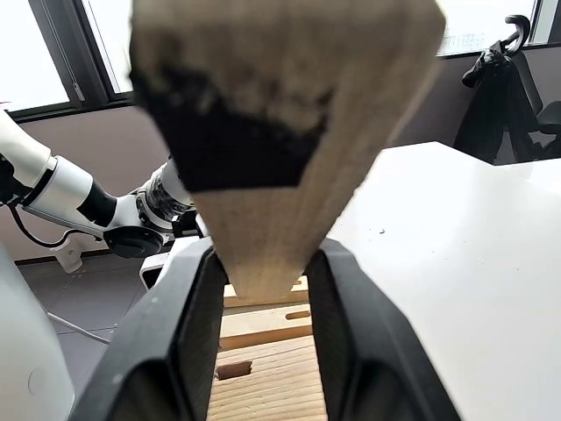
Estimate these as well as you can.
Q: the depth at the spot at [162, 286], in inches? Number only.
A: 2.7
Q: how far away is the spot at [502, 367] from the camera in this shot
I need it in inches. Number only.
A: 10.3
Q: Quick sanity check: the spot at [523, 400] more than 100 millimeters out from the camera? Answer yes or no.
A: Yes.
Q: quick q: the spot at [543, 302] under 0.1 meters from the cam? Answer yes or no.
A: No.
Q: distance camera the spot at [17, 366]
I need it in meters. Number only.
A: 0.212
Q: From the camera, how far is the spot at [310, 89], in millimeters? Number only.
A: 38
